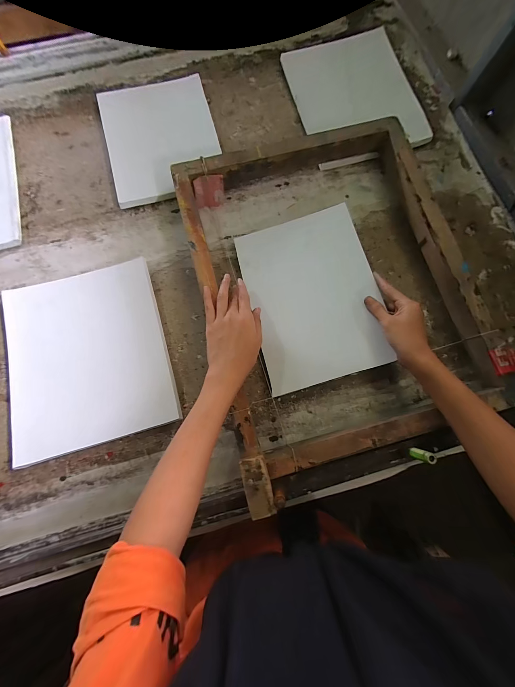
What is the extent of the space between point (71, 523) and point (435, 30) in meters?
1.557

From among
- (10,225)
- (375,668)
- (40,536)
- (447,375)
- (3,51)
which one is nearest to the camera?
(447,375)

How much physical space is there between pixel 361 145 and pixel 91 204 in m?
0.496

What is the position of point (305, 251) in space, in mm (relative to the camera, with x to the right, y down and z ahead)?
(80, -152, 438)

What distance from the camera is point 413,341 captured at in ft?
1.141

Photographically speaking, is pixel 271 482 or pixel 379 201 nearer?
pixel 271 482

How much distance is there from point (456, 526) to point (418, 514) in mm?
119

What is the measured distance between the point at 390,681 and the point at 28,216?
130.5cm

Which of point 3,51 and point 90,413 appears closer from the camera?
point 90,413

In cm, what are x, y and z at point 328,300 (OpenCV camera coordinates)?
(11.2, -6.7, 41.4)

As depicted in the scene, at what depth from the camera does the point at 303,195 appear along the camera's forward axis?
484 mm

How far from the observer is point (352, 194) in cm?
48.5

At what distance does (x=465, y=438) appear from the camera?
31.4 centimetres

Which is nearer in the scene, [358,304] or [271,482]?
[271,482]

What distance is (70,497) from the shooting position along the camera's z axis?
382 millimetres

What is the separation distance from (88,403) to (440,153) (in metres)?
0.766

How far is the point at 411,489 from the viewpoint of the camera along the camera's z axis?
3.564ft

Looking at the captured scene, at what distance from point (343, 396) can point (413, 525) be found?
3.317 ft

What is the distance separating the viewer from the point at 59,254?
46.5 cm

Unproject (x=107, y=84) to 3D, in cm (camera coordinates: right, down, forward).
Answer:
(-31.0, -53.5, 54.7)

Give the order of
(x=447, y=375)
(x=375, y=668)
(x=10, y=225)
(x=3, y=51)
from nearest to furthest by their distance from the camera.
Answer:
(x=447, y=375) < (x=10, y=225) < (x=3, y=51) < (x=375, y=668)

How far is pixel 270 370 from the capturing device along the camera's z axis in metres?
0.404

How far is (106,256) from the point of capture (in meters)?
0.465
